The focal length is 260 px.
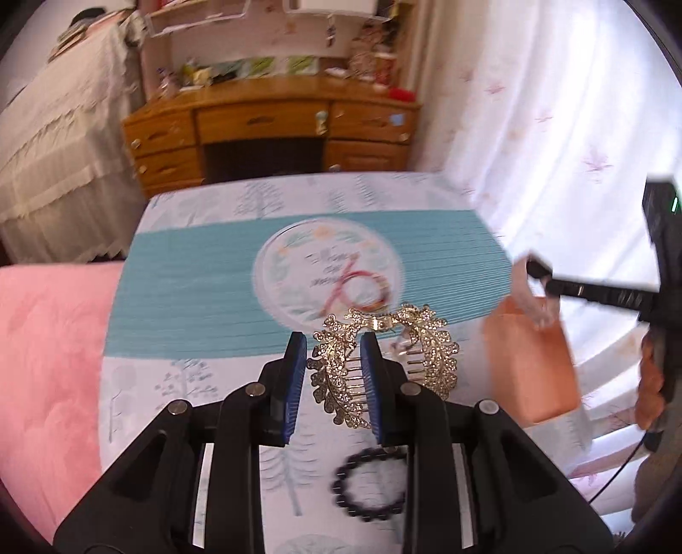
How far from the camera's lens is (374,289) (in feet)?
1.132

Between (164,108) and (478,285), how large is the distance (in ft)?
3.744

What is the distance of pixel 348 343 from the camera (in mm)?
133

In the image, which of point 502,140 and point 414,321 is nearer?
point 414,321

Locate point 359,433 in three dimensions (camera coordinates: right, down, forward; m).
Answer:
(0.025, 0.168, 0.227)

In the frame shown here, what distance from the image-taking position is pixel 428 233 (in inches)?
16.90

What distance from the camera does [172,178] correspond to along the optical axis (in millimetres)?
918

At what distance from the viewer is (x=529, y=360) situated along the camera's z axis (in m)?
0.279

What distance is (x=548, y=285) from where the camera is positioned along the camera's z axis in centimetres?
17.7

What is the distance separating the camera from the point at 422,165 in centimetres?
89.7

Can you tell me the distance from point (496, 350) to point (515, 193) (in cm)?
43.9

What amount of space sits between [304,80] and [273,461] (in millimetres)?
1285

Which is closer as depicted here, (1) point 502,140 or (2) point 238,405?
(2) point 238,405

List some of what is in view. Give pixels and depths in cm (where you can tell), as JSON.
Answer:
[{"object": "orange pouch", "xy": [532, 362], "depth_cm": 27.6}, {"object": "tablecloth", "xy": [192, 383], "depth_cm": 24.0}, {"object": "red cord bracelet", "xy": [358, 290]}, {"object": "blurred black bead bracelet", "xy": [368, 487]}, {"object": "gold rhinestone leaf hair comb", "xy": [434, 349], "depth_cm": 13.3}]

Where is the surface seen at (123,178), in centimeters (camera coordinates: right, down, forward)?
(-93.7, -39.9, 83.6)

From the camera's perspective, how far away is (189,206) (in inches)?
16.90

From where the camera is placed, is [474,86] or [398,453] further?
[474,86]

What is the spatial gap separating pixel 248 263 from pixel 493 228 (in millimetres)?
617
